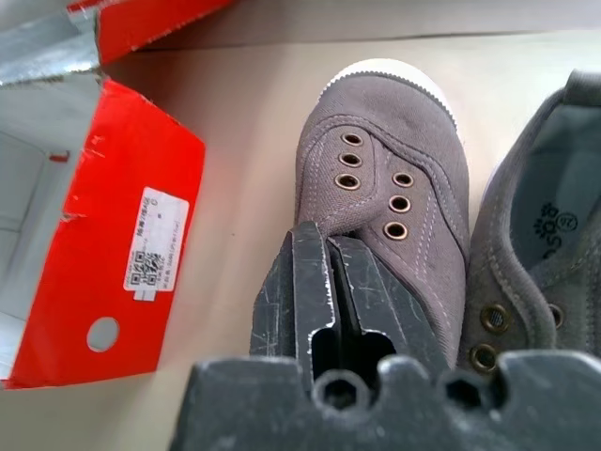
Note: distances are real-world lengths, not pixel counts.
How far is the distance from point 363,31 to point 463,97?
0.07 metres

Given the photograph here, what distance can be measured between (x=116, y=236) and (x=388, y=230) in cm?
12.2

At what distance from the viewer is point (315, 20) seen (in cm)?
21.8

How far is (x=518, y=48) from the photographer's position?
0.550 feet

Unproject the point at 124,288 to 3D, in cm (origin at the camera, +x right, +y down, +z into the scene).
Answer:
(-8.0, 3.0, 17.3)

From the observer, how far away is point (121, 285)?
17.2 centimetres

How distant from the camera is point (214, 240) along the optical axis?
0.20 metres

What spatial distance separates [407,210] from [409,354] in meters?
0.06

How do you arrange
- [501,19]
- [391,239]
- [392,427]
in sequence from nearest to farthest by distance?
[392,427], [391,239], [501,19]

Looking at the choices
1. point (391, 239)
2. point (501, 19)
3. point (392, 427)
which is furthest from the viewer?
point (501, 19)

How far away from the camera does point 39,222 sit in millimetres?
265

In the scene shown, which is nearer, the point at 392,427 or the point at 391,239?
the point at 392,427

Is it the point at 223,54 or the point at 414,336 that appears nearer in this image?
the point at 414,336

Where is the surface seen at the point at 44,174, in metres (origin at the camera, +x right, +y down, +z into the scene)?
(-0.190, -0.038, 0.279)

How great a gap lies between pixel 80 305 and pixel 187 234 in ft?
0.23

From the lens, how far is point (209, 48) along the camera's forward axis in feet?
0.80

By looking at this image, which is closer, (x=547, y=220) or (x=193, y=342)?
(x=547, y=220)

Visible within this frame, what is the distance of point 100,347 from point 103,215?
0.195 feet

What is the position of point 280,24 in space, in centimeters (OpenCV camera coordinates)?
(-0.9, -12.3, 22.7)

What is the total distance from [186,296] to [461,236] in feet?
0.46

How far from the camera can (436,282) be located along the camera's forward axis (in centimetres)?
9.5

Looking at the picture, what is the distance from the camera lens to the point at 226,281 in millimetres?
188

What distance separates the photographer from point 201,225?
20.4cm
